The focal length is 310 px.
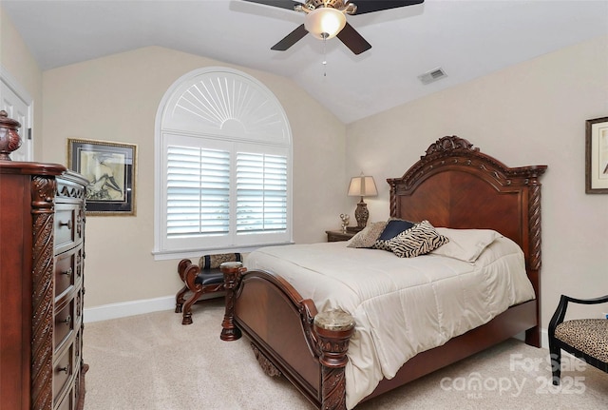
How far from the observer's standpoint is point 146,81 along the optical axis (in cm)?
350

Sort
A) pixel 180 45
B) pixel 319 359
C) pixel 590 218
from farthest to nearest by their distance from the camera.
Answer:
pixel 180 45 > pixel 590 218 > pixel 319 359

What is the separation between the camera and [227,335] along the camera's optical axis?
281 cm

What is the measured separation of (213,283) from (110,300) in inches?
45.0

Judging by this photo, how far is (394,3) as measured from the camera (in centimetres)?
196

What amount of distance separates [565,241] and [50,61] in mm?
4909

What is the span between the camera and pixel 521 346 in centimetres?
274

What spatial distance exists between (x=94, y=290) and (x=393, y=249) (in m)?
3.12

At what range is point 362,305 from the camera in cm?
165

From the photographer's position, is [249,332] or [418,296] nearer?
[418,296]

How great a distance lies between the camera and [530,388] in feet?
6.86

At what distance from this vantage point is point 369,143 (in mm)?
4535

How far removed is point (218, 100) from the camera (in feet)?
12.9

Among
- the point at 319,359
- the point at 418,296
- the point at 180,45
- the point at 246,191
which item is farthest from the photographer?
the point at 246,191

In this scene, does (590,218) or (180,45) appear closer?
(590,218)

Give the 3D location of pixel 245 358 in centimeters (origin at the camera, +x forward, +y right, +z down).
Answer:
(249, -47, 124)

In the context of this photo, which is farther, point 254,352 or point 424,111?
point 424,111

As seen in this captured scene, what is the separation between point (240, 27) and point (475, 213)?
304 centimetres

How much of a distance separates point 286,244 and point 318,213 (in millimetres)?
723

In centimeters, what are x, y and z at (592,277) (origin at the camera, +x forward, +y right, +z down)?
(245, 230, 58)

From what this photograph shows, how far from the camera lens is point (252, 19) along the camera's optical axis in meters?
3.00

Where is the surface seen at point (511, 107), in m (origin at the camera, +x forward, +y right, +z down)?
(2.93, 1.98, -0.93)

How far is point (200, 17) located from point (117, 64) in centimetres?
116
